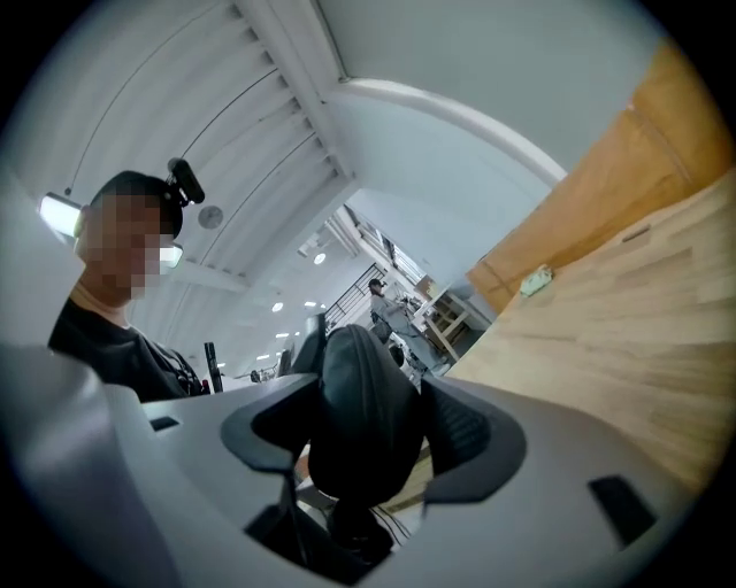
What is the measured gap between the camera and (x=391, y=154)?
3.596ft

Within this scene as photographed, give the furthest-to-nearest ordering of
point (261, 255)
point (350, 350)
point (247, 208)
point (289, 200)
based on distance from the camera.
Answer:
point (261, 255)
point (289, 200)
point (247, 208)
point (350, 350)

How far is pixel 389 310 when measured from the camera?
7.362 ft

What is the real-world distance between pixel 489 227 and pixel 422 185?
1.880 feet

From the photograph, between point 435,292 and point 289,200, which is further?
point 435,292

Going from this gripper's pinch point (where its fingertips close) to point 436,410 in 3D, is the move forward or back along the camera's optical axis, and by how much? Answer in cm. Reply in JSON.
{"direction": "back", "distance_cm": 2.3}

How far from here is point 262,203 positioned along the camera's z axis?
5.188 ft

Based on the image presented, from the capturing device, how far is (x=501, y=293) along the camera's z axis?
3.818ft

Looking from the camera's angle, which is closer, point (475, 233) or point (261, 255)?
point (475, 233)

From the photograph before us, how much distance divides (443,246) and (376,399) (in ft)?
5.939

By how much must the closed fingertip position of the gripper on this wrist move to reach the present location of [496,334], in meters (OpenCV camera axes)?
(0.614, 0.160, 0.578)

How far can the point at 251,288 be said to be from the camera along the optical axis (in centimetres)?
197.6

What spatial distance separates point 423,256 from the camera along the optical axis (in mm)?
2294

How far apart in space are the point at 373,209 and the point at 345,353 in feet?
8.580

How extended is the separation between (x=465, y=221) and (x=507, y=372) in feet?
3.367

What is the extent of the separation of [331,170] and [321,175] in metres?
0.159

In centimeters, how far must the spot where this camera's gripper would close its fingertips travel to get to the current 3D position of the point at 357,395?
2.1

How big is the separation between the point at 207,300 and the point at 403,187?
2579 millimetres

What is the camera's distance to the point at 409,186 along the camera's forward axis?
50.77 inches

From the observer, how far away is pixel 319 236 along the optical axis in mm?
4649

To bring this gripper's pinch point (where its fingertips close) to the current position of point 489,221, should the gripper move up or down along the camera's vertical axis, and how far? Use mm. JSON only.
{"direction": "up", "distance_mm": 470}

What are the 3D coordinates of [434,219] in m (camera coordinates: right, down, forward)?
(0.599, -0.615, 1.412)

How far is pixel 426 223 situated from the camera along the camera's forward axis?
1571 millimetres

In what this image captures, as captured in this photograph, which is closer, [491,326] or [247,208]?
[491,326]

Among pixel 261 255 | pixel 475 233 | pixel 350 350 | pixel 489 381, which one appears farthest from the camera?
pixel 261 255

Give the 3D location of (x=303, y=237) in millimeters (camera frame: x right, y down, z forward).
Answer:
(-785, -649, 2026)

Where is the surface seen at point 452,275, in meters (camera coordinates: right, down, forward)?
(1.042, -0.173, 1.959)
